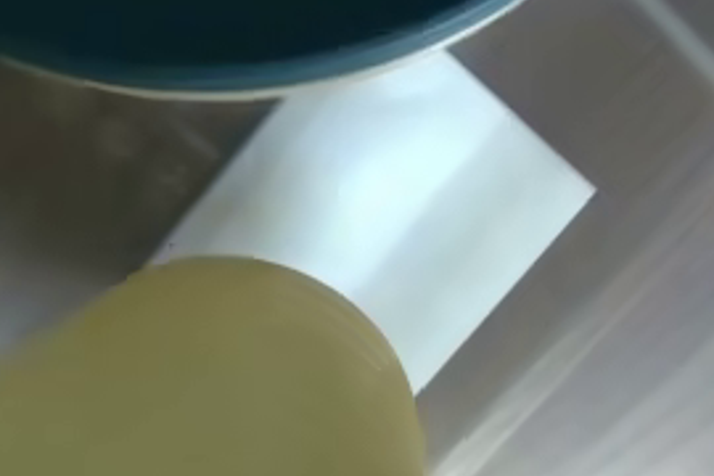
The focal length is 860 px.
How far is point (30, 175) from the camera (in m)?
0.202
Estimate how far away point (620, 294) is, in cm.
22.2
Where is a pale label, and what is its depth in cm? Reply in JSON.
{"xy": [384, 197], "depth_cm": 21.1}
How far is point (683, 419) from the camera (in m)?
0.231
